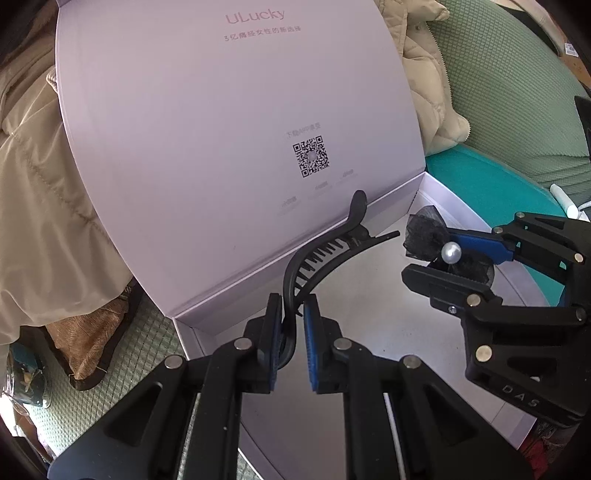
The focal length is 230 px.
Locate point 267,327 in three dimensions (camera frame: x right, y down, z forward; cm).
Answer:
(-1.0, 3.7, 8.9)

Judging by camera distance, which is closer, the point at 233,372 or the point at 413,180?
the point at 233,372

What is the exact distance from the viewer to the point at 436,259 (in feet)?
0.358

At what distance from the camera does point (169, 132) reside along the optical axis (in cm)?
8.2

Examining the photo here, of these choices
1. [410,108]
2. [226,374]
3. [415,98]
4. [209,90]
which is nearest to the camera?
[226,374]

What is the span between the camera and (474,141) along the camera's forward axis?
32.3cm

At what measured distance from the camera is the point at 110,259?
9.5cm

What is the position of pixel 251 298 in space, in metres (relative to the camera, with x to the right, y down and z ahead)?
(-0.026, 0.039, 0.141)

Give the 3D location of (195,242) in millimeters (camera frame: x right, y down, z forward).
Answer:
(-47, 2, 103)

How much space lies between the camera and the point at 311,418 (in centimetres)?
11.8

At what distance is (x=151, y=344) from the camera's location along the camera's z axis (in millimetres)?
150

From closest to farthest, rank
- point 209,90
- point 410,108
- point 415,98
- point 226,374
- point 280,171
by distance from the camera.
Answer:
point 226,374
point 209,90
point 280,171
point 410,108
point 415,98

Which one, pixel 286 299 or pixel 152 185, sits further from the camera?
pixel 286 299

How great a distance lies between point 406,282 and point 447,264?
27 millimetres

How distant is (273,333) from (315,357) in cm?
2.1

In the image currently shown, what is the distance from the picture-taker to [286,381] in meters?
0.135

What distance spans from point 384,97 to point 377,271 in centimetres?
13.6

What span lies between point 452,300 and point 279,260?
0.314 feet

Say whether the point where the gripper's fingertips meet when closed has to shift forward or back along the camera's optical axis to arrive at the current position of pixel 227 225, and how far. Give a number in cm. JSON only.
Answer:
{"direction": "back", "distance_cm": 2.2}

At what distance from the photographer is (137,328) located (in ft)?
0.513

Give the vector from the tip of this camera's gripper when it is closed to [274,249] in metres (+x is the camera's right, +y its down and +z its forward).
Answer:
(-0.009, -0.029, -0.005)

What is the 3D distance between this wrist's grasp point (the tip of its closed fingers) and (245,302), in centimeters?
3.2

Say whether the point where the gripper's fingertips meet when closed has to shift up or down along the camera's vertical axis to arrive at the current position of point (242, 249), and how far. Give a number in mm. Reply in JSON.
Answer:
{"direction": "up", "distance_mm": 29}

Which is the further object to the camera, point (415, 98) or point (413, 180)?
point (415, 98)

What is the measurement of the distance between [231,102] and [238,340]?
0.104 meters

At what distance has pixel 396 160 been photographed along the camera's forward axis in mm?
148

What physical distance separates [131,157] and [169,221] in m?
0.036
